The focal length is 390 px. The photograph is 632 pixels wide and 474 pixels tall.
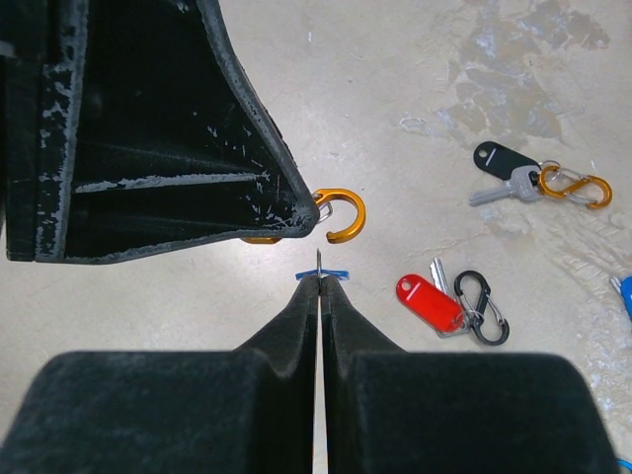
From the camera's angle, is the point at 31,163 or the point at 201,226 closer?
the point at 31,163

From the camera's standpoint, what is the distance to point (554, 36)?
294 mm

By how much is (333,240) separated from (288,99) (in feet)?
0.659

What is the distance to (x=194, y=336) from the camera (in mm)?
273

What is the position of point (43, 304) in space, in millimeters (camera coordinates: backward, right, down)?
(-288, -209, 47)

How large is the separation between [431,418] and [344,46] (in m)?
0.326

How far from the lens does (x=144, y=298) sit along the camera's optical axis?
28.1cm

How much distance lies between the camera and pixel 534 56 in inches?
11.50

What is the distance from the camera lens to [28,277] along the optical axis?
293 mm

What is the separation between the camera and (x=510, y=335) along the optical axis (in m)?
0.253

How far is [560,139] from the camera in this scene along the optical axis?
277 mm

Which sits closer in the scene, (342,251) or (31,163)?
(31,163)

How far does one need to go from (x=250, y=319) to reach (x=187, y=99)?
0.204m

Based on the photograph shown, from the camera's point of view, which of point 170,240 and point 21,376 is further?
point 21,376

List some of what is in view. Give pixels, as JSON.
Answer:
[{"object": "blue-headed key", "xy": [322, 274]}]

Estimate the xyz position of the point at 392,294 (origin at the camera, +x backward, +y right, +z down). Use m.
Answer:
(-0.266, 0.048, 0.036)

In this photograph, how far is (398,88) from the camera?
0.297 metres
